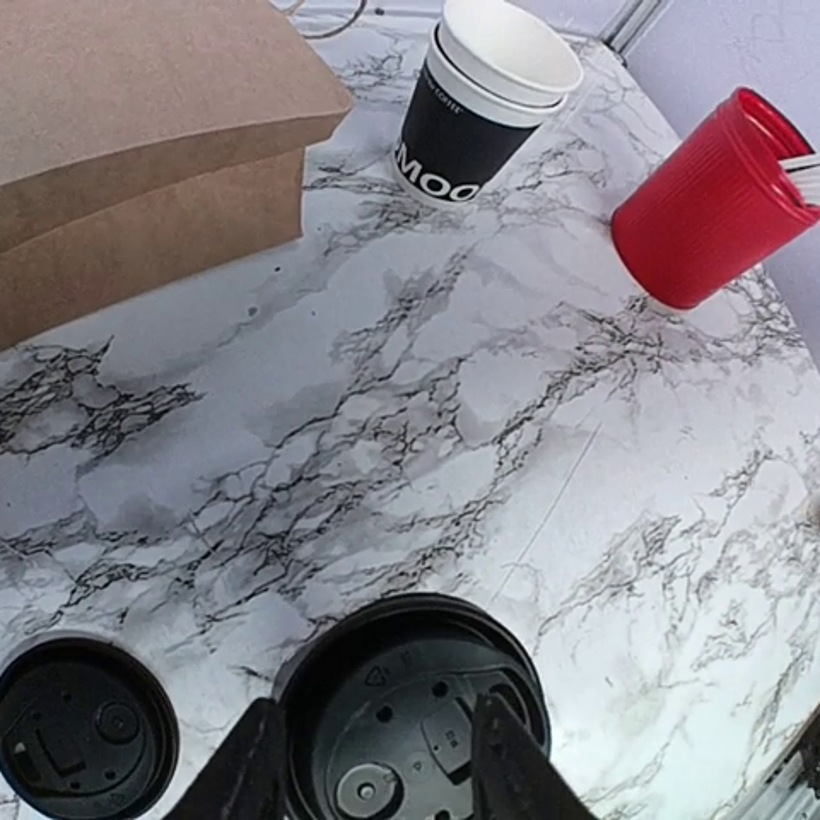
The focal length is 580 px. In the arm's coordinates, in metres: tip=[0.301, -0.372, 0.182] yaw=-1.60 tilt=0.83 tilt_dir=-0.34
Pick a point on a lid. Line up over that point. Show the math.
Lid: at (82, 730)
Where the gripper would land: (318, 690)
Gap right in the image ≈ -0.082 m
Gap up in the image ≈ -0.034 m
Image right, in the arm's axes = (cos(yaw), sin(yaw)) = (cos(-1.60), sin(-1.60)) = (-0.029, -1.000)
Image up, in the arm's axes = (-sin(yaw), cos(yaw)) = (1.000, -0.029)
Move = gap right × image right + gap up × image up = -0.082 × (-0.029, -1.000) + (-0.034) × (1.000, -0.029) = (-0.032, 0.083) m
New position = tip + move = (0.301, -0.372) + (-0.032, 0.083) = (0.269, -0.289) m
Length of the move = √((-0.032)² + 0.083²) = 0.089 m
Already lined up (within 0.02 m)? 0.089 ≥ 0.02, so no
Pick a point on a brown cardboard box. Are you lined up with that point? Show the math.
Brown cardboard box: at (33, 161)
Where the gripper would land: (318, 690)
Gap right in the image ≈ -0.110 m
Gap up in the image ≈ 0.166 m
Image right, in the arm's axes = (cos(yaw), sin(yaw)) = (cos(-1.60), sin(-1.60)) = (-0.029, -1.000)
Image up, in the arm's axes = (-sin(yaw), cos(yaw)) = (1.000, -0.029)
Move = gap right × image right + gap up × image up = -0.110 × (-0.029, -1.000) + 0.166 × (1.000, -0.029) = (0.169, 0.105) m
New position = tip + move = (0.301, -0.372) + (0.169, 0.105) = (0.470, -0.267) m
Length of the move = √(0.169² + 0.105²) = 0.199 m
Lined up (within 0.02 m)? 0.199 ≥ 0.02, so no
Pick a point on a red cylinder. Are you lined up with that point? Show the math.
Red cylinder: at (721, 205)
Where the gripper would land: (318, 690)
Gap right in the image ≈ 0.270 m
Gap up in the image ≈ 0.259 m
Image right, in the arm's axes = (cos(yaw), sin(yaw)) = (cos(-1.60), sin(-1.60)) = (-0.029, -1.000)
Image up, in the arm's axes = (-sin(yaw), cos(yaw)) = (1.000, -0.029)
Move = gap right × image right + gap up × image up = 0.270 × (-0.029, -1.000) + 0.259 × (1.000, -0.029) = (0.251, -0.278) m
New position = tip + move = (0.301, -0.372) + (0.251, -0.278) = (0.552, -0.650) m
Length of the move = √(0.251² + (-0.278)²) = 0.375 m
Lined up (within 0.02 m)? 0.375 ≥ 0.02, so no
